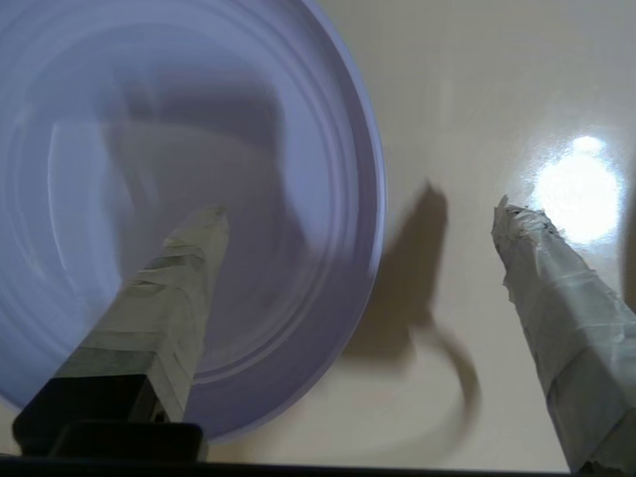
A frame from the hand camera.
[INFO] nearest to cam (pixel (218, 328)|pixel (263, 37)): pixel (263, 37)
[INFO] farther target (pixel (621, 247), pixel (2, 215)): pixel (2, 215)
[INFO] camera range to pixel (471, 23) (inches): 6.1
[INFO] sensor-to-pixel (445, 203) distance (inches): 6.6
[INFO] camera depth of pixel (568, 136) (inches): 6.2
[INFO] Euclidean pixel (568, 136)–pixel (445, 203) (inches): 2.0
